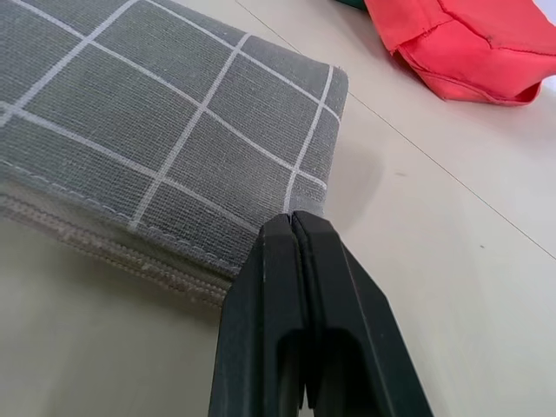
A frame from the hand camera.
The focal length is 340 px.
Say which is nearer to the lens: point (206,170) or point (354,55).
Closer: point (206,170)
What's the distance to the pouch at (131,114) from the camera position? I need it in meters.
Somewhere near 0.098 m.
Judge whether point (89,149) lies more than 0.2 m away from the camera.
no
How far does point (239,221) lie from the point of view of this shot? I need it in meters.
I'd estimate 0.096 m.
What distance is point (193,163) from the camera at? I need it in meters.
About 0.098 m from the camera.
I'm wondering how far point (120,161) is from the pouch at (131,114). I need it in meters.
They're about 0.017 m apart.
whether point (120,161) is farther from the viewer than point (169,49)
no
